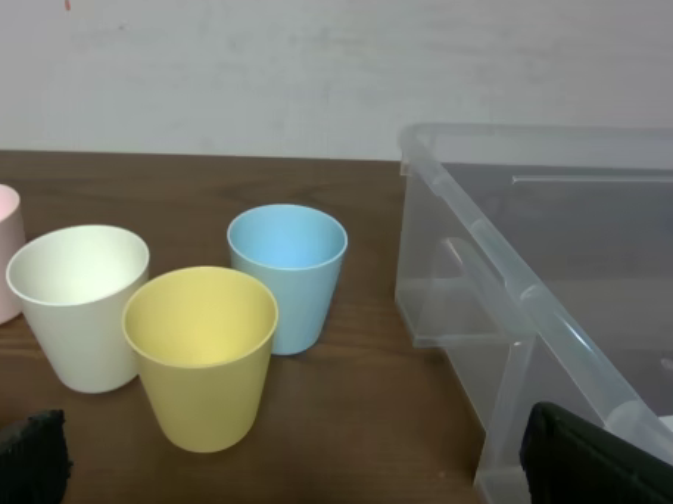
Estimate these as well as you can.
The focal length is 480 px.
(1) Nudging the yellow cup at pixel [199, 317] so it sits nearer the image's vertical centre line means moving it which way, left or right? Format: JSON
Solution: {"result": "right"}
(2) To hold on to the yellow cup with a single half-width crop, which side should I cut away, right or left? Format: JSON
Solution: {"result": "right"}
